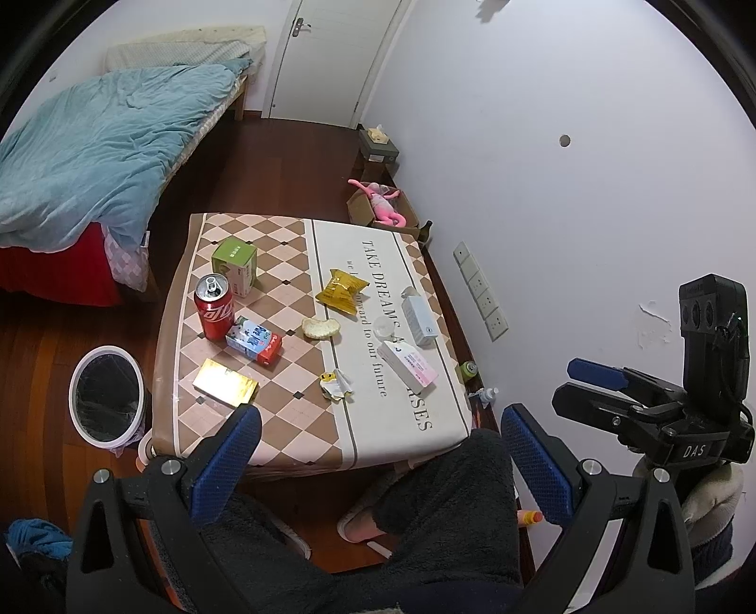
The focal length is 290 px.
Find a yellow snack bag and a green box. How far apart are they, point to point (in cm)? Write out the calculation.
Yellow snack bag: pixel (337, 295), depth ~ 55.0 cm
Green box: pixel (235, 259), depth ~ 45.1 cm
Offset across the image ~ 17.9 cm
Depth offset = 55.0 - 45.1 = 9.9 cm
Straight-line distance = sqrt(offset across the image**2 + depth offset**2) = sqrt(17.9**2 + 9.9**2) = 20.5 cm
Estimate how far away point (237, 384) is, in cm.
41.0
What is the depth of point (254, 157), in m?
1.559
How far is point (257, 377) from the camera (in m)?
0.442
